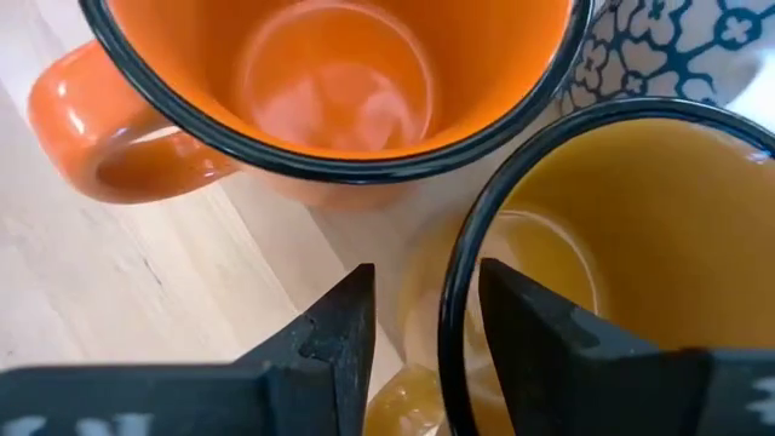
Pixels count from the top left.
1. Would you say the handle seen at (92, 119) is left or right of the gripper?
left
